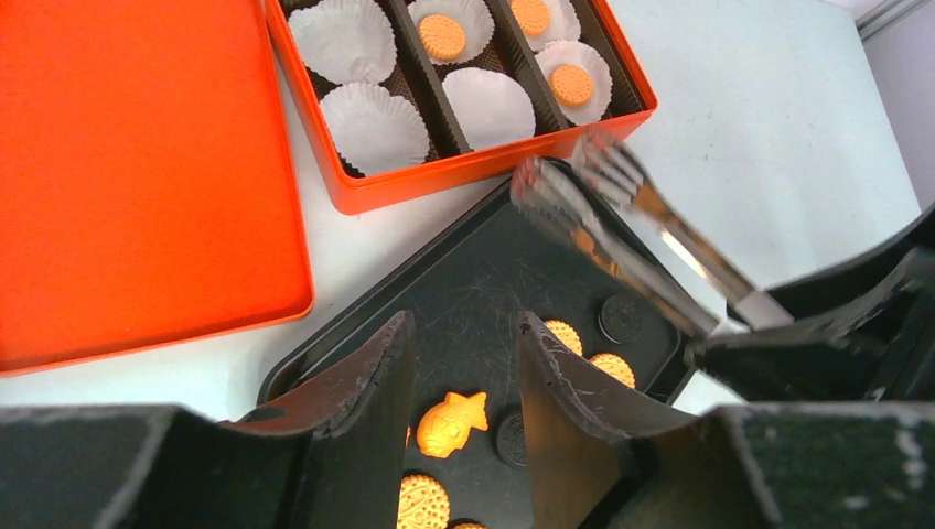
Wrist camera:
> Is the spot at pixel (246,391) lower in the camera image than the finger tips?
Yes.
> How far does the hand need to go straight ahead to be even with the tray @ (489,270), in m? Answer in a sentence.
Along where the gripper points, the separation between its tips and the tray @ (489,270) is 0.178 metres.
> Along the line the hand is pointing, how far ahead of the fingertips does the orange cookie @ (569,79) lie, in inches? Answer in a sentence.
The forward offset of the orange cookie @ (569,79) from the gripper's fingertips along the approach axis is 14.9 inches.
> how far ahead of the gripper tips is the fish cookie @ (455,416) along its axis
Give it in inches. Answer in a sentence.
In the gripper's forward direction, the gap from the tips to the fish cookie @ (455,416) measures 2.2 inches.
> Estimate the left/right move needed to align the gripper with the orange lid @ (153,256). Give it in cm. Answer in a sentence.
The side offset from the fingertips to the orange lid @ (153,256) works out to 22.1 centimetres left.
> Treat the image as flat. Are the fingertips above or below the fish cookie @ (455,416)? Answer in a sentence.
The fingertips appear above the fish cookie @ (455,416) in the image.
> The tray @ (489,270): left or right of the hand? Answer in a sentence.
Aligning the TCP with the tray @ (489,270) requires a shift to the right.
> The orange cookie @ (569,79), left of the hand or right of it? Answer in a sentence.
The lateral correction needed for the orange cookie @ (569,79) is to the right.
